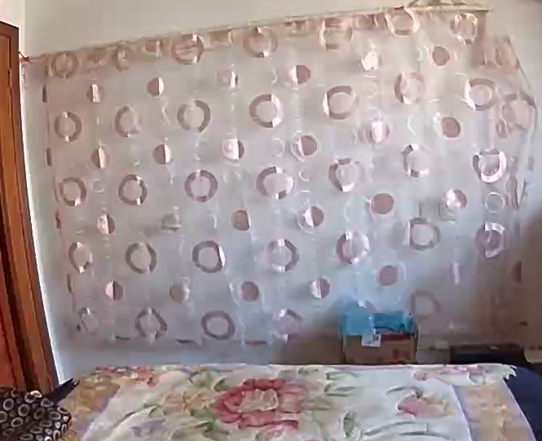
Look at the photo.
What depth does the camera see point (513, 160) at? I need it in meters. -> 2.02 meters
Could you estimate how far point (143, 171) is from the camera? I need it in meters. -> 2.23 meters
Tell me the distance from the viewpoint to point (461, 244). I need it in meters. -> 2.08 meters
